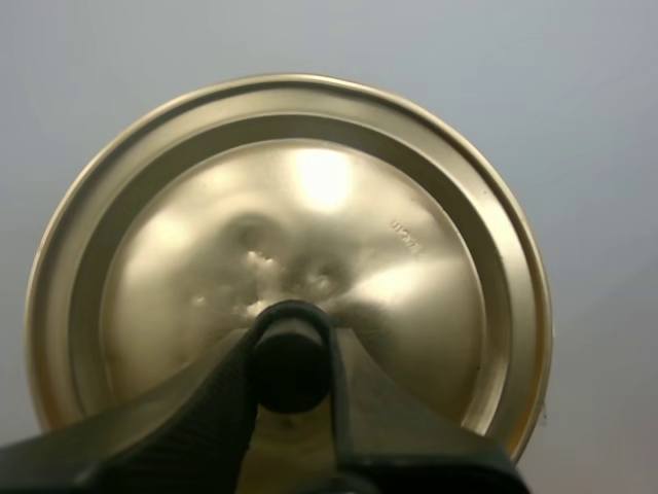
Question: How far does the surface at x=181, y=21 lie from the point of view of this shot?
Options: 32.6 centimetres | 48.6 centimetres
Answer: 32.6 centimetres

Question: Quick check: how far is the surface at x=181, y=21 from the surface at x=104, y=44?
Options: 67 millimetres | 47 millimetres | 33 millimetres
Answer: 67 millimetres

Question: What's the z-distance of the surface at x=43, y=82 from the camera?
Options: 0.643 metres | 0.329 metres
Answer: 0.329 metres

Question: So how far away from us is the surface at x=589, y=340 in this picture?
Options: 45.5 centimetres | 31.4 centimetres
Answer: 45.5 centimetres

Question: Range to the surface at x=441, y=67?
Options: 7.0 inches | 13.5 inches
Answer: 13.5 inches

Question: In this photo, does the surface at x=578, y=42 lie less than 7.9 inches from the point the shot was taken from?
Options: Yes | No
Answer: No

